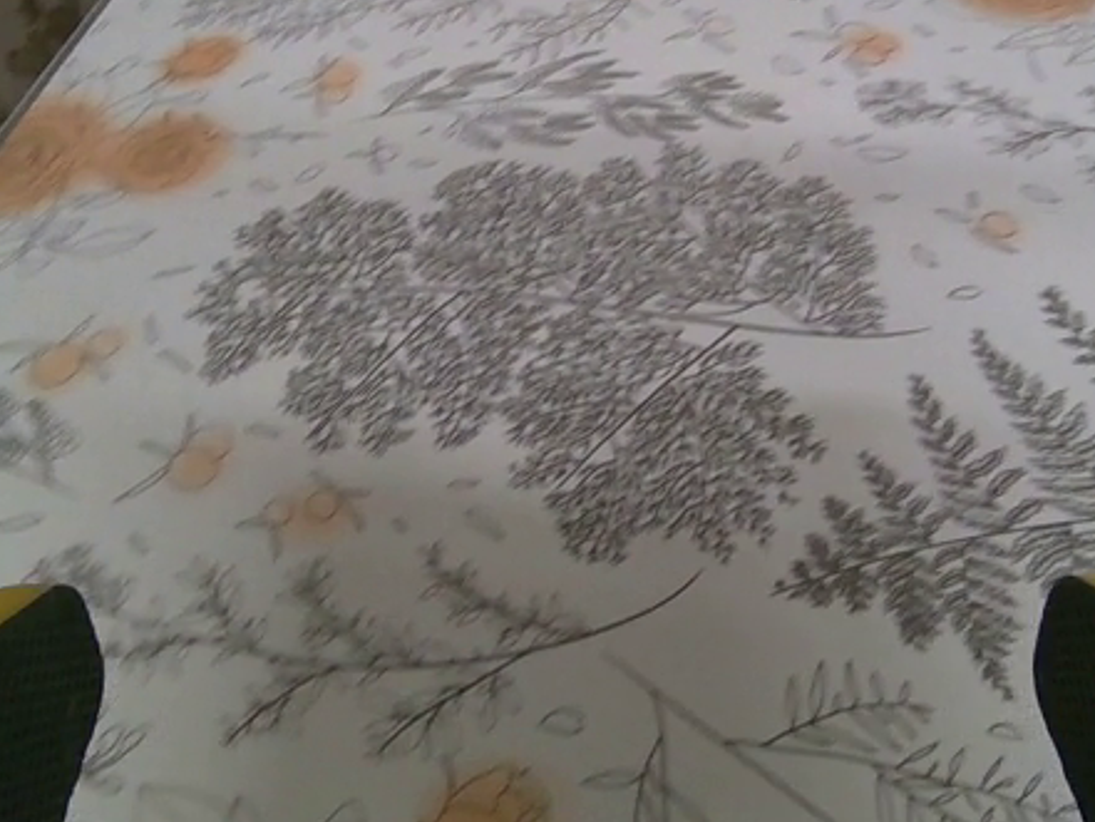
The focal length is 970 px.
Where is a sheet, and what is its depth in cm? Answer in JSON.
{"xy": [649, 222], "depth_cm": 22.9}
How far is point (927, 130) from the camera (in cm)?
23.7
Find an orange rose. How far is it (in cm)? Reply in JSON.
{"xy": [170, 152], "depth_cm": 26.3}
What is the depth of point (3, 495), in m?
0.20
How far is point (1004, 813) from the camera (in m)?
0.15
